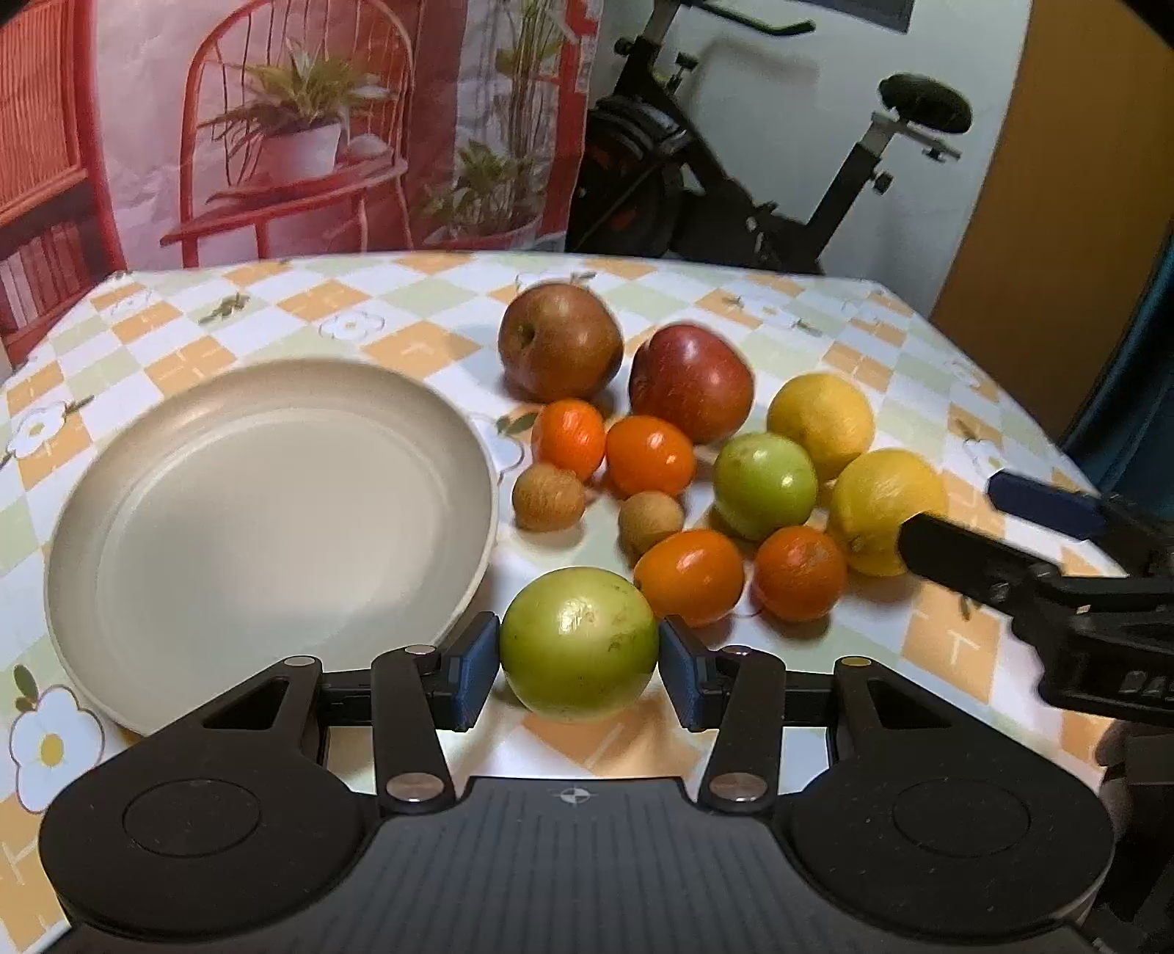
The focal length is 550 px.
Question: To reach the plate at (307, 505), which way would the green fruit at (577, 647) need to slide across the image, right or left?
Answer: left

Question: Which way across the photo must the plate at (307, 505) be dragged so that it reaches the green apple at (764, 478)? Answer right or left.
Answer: right

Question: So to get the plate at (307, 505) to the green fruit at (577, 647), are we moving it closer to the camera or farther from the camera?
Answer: closer

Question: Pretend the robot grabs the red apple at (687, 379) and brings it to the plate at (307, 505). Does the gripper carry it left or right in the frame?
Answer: left

